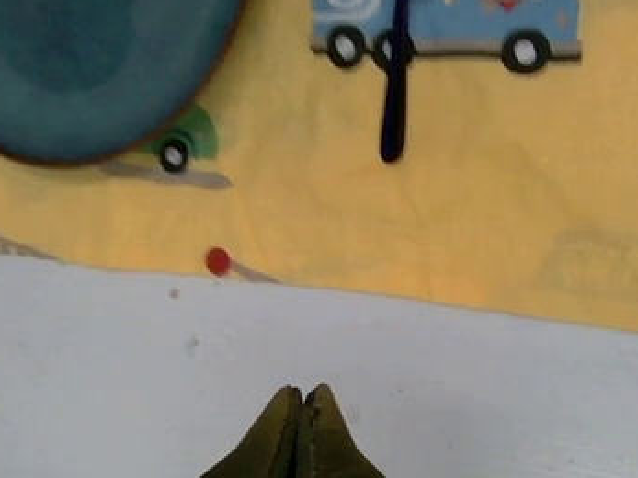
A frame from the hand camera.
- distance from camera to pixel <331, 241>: 0.331 metres.
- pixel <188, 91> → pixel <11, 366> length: 0.200 metres.
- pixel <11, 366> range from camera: 0.409 metres.
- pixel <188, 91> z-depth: 0.324 metres.
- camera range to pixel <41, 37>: 0.370 metres.
